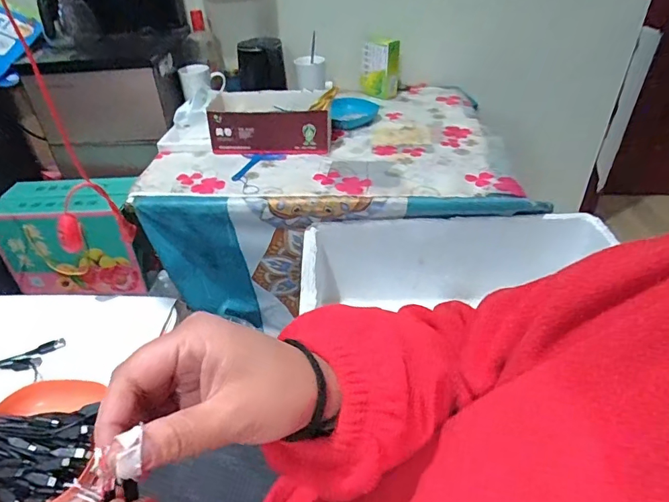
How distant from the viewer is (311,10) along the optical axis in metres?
1.332

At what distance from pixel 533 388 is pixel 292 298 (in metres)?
0.773

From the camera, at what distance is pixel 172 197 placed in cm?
80.3

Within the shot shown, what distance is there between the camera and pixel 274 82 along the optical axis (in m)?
1.131

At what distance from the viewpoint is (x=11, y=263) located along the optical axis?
3.223 ft

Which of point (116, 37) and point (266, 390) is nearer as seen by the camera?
point (266, 390)

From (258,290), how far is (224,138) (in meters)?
0.335

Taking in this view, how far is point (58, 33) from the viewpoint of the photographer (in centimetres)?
98.6

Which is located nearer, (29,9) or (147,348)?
(147,348)

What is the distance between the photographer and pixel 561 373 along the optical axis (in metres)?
0.255

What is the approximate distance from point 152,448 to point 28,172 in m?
1.102

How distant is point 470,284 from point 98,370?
0.697 meters

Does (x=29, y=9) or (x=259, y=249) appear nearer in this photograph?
(x=259, y=249)

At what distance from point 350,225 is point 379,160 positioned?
149 mm

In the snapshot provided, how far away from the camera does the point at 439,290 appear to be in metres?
0.946

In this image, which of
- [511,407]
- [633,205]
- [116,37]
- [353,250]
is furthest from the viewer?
[633,205]

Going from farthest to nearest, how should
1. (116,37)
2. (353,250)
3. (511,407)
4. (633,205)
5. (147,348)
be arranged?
(633,205), (116,37), (353,250), (511,407), (147,348)

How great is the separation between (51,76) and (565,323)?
1031mm

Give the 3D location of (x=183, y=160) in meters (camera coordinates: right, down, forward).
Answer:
(-0.321, -0.193, 0.927)

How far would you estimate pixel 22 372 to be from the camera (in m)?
0.513

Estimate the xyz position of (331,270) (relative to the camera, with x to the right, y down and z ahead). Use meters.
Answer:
(-0.007, 0.040, 0.907)

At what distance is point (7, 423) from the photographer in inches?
16.89

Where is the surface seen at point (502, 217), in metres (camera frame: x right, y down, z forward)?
(0.297, -0.061, 0.835)
